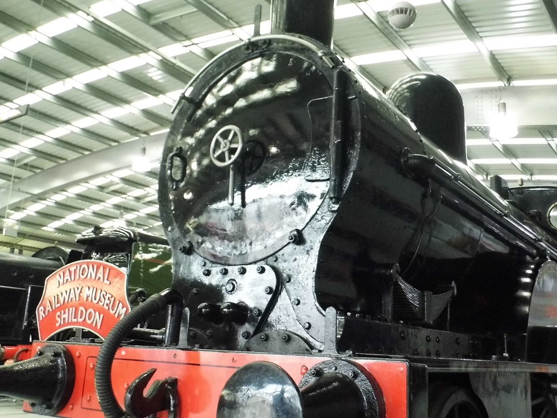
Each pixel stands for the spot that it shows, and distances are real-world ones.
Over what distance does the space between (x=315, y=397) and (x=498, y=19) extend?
26.1ft

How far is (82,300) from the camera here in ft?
9.55

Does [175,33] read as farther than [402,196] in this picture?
Yes

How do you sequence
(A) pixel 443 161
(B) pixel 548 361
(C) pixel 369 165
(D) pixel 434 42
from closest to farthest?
(C) pixel 369 165, (A) pixel 443 161, (B) pixel 548 361, (D) pixel 434 42

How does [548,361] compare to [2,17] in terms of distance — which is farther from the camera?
[2,17]

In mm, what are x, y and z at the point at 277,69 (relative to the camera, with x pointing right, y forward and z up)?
(-1, 2547, 623)

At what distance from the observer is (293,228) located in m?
2.24

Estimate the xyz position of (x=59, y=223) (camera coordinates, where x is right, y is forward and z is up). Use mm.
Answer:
(-9235, 24661, -619)

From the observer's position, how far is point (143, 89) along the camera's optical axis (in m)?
11.9

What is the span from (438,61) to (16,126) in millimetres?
10641

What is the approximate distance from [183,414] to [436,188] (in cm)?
148

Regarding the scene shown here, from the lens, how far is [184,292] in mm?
2593

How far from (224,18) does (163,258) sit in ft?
13.0

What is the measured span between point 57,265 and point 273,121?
8322 millimetres

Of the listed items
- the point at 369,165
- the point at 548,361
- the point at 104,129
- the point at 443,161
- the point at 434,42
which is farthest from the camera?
the point at 104,129

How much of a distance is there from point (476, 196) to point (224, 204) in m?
1.36

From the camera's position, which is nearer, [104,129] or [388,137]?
[388,137]

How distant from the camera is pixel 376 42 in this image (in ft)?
30.4

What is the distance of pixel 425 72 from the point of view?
3.66m

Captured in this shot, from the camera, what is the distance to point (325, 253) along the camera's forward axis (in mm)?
2152

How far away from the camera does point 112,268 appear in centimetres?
279

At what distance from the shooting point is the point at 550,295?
3563 millimetres

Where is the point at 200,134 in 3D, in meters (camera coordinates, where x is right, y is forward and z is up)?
(-0.37, 2.76, 0.36)
